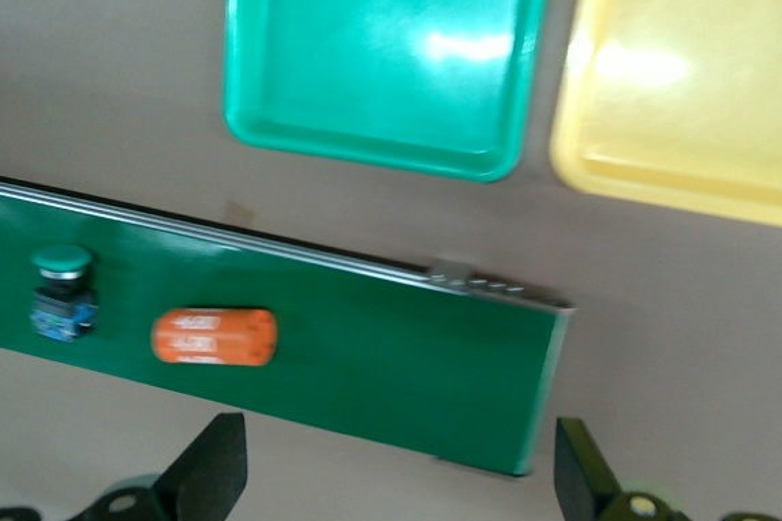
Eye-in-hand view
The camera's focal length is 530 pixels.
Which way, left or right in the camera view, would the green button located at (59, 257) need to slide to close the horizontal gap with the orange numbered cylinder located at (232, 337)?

right

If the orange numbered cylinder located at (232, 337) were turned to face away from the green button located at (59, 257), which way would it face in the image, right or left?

right

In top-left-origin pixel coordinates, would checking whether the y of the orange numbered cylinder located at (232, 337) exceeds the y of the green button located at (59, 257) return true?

yes

